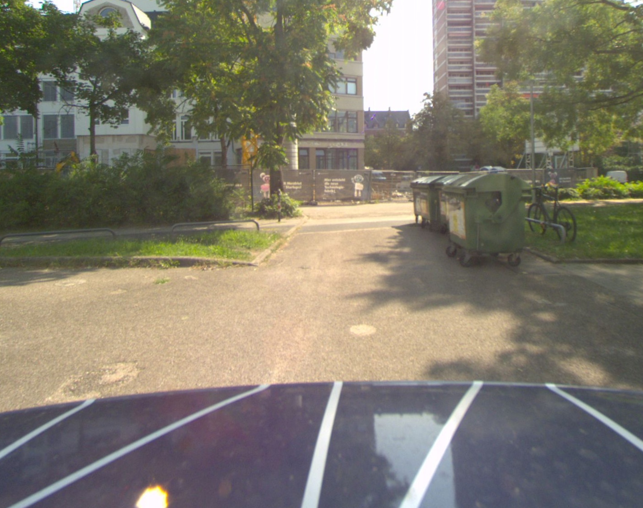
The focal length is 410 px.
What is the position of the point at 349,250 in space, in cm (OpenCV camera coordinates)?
(62, -10, 872)

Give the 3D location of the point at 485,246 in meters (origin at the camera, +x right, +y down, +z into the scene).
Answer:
(2.48, -0.11, 6.19)

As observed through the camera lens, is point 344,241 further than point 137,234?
No

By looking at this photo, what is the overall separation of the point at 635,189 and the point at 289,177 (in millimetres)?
19108

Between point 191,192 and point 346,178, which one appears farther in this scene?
point 346,178

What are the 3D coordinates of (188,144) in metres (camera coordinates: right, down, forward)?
(-14.68, -12.21, 45.41)

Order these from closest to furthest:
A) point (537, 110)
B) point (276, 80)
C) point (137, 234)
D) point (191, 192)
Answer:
point (276, 80) → point (137, 234) → point (191, 192) → point (537, 110)

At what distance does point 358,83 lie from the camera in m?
43.0

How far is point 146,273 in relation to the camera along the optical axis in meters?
6.94

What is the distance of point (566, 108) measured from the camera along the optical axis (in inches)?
627

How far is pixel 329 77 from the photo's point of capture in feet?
42.4

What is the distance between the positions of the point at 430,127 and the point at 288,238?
46.1m

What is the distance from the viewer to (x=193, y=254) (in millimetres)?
7632

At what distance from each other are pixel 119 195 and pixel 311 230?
5949mm

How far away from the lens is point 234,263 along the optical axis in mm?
7336

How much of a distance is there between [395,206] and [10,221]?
1571 cm

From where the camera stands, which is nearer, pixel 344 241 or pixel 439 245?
pixel 439 245

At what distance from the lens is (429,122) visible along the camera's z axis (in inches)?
2026

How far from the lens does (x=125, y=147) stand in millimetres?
42521

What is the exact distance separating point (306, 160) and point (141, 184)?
3334cm

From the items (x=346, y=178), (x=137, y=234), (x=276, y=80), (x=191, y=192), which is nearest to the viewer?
(x=276, y=80)

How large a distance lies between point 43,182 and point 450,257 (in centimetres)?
1199

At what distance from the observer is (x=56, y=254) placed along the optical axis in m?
7.97
